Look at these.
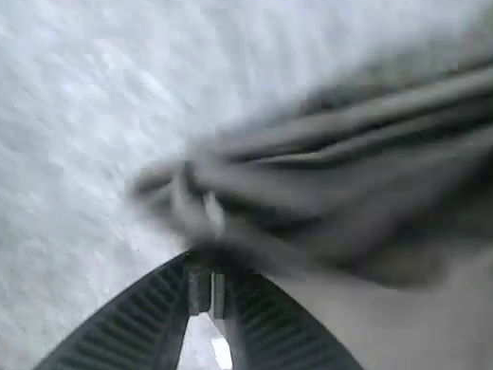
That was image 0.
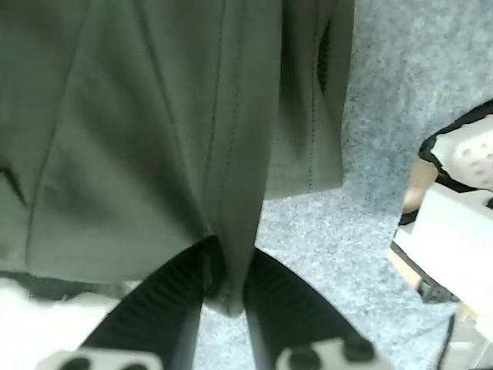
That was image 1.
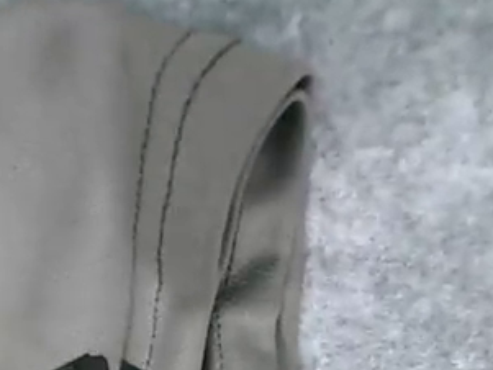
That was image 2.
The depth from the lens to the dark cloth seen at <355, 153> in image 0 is 0.129 meters.
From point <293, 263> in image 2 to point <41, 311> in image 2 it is 0.052 meters.
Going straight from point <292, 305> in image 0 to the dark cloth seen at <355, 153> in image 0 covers 0.050 meters.
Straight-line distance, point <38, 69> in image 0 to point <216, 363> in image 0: 0.153 meters.
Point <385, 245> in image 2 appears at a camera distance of 0.156 meters.
